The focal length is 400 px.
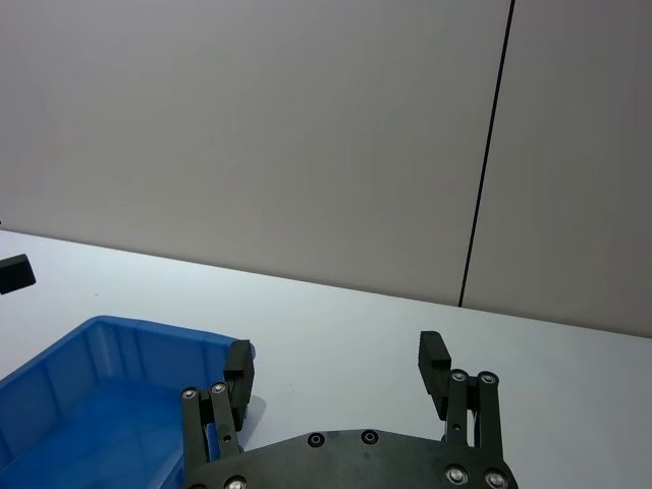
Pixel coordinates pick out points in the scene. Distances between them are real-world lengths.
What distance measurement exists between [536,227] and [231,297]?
41.8cm

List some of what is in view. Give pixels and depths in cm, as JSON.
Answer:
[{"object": "box", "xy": [98, 397], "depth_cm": 39.2}]

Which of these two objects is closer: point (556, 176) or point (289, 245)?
point (556, 176)

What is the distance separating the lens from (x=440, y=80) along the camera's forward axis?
473 millimetres

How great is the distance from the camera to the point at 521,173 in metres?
0.482

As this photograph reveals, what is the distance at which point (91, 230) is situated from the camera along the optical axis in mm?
733

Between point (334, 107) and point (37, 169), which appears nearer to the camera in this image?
point (334, 107)

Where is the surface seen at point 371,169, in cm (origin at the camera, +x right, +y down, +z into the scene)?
(6.2, -10.1, 53.7)

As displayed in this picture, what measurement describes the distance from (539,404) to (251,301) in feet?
1.222

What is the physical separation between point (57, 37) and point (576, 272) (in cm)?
80.8

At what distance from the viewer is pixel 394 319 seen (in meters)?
0.533

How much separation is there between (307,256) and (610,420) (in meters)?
0.412

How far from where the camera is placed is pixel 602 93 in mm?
427

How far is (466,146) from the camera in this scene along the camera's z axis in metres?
0.490

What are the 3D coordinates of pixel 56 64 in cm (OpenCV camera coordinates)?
(-41.7, -28.1, 61.9)

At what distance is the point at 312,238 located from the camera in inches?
23.75

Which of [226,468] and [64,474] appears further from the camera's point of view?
[64,474]

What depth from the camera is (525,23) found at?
427 millimetres
